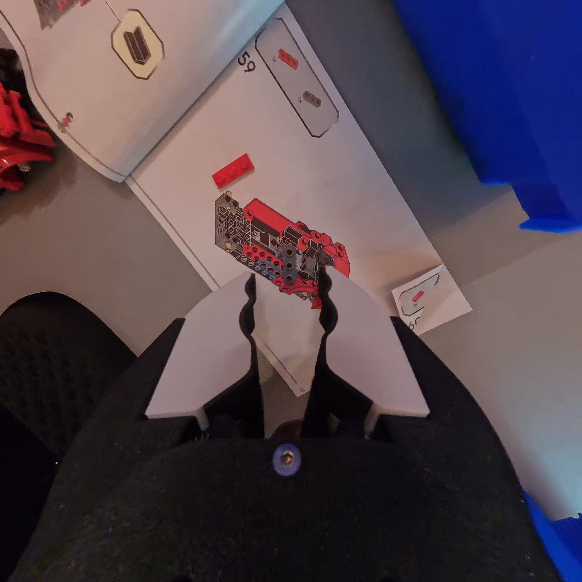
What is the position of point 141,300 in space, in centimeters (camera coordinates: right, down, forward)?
(-10.9, 0.7, 17.9)

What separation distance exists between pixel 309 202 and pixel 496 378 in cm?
16.1

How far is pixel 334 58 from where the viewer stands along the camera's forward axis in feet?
0.393

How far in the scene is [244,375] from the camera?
0.233 feet

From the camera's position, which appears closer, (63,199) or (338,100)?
(338,100)

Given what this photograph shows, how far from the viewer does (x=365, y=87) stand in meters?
0.121

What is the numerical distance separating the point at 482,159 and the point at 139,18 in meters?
0.162

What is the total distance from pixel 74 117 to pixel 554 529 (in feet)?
1.158

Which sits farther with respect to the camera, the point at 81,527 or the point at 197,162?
the point at 197,162

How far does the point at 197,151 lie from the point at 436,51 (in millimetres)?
121

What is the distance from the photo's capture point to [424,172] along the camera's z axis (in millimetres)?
128

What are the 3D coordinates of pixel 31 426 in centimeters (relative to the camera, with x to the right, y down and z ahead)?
(-22.1, 11.6, 20.8)

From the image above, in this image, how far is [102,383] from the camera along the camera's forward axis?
0.183m

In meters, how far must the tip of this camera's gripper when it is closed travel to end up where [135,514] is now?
0.115

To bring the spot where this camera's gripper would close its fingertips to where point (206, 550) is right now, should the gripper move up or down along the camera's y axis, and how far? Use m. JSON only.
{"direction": "down", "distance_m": 0.051}

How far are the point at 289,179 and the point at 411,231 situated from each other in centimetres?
7.5

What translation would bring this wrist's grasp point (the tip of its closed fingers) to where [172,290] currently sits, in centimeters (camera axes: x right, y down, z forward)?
(-8.2, 0.9, 2.9)

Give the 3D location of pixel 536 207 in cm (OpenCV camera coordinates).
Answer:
(9.1, -3.1, 9.0)

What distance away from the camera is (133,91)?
0.387 feet

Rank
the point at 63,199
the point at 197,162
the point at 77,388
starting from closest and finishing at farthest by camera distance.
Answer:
the point at 197,162 < the point at 63,199 < the point at 77,388

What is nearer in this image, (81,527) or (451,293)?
(81,527)

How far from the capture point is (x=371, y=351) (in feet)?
0.260

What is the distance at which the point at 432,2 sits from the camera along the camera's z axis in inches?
3.29

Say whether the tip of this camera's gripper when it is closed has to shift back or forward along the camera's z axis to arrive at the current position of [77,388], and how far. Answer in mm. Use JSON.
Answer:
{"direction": "forward", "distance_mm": 44}

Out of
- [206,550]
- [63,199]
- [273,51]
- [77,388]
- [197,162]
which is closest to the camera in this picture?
[206,550]

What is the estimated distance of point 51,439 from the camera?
0.685 feet

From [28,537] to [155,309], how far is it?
281 millimetres
